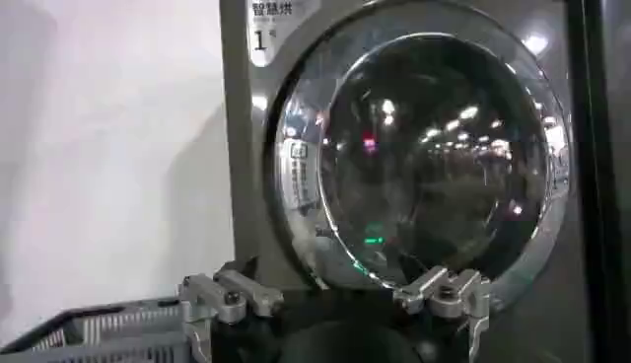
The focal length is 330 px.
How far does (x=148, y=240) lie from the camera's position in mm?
1132

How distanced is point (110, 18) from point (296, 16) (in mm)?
988

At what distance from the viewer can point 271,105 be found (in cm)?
52.4

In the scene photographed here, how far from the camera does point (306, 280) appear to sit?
52.0cm

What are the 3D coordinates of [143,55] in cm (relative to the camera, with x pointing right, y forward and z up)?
(-62.3, 116.3, 46.8)

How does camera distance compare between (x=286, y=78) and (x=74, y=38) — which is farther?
(x=74, y=38)

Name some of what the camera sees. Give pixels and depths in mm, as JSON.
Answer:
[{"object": "dryer door", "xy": [419, 148], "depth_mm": 609}]

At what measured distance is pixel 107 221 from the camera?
1115mm

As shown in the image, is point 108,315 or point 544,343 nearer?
point 544,343

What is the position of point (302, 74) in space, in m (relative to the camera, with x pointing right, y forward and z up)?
(-0.022, 0.493, 0.168)

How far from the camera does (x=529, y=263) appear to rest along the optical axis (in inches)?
22.71

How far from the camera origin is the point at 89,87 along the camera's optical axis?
3.705 feet

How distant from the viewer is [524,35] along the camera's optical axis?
645 millimetres

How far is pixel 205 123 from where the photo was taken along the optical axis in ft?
3.918

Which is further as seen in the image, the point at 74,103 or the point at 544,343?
the point at 74,103

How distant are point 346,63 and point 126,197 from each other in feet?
3.207

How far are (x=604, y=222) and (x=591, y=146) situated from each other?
0.536ft

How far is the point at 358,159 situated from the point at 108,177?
3.169 feet
